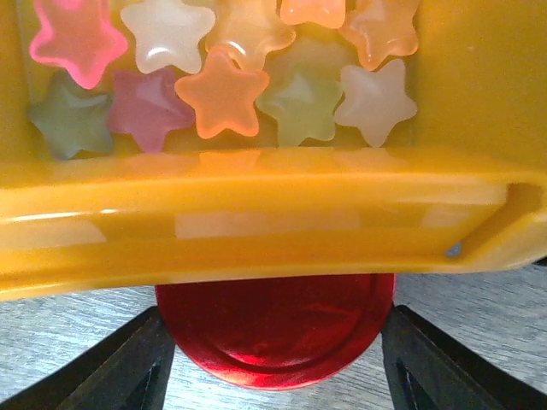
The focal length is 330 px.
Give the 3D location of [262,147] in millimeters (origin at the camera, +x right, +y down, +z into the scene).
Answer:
(-2, -15, 85)

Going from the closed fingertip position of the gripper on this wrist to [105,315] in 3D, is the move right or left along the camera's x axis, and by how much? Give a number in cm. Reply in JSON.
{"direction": "left", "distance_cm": 5.0}

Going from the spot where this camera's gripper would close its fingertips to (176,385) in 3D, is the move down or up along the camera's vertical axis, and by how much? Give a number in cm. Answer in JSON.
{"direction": "down", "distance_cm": 2.1}

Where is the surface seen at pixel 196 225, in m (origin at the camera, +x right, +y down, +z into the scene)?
(-0.012, 0.003, 0.053)

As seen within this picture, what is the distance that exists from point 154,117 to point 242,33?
30 mm

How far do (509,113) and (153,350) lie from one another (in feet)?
0.304

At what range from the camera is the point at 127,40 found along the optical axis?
80 millimetres

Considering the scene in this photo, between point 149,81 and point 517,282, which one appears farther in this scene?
point 517,282

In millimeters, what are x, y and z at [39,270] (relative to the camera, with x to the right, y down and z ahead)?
(-40, 11, 58)

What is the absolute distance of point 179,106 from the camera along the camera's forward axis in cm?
8.2

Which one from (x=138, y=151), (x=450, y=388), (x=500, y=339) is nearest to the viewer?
(x=450, y=388)

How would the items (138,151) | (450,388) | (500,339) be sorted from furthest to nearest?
(500,339) → (138,151) → (450,388)

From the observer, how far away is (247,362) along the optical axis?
0.297 feet

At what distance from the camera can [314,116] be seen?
0.085 meters

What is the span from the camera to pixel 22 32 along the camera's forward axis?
79mm

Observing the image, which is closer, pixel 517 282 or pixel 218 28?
pixel 218 28

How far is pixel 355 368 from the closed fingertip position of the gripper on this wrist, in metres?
0.031

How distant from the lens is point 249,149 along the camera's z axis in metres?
0.083

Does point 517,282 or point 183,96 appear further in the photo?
point 517,282

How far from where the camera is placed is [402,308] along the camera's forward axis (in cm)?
8.7

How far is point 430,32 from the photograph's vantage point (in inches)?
3.16

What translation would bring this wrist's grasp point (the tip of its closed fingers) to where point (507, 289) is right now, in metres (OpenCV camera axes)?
(0.072, -0.008, 0.008)

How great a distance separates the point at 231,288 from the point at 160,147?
0.135 feet

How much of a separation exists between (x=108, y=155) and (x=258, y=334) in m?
0.061

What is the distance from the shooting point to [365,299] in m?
0.090

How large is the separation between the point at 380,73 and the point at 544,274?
0.268 feet

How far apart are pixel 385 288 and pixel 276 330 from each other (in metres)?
0.032
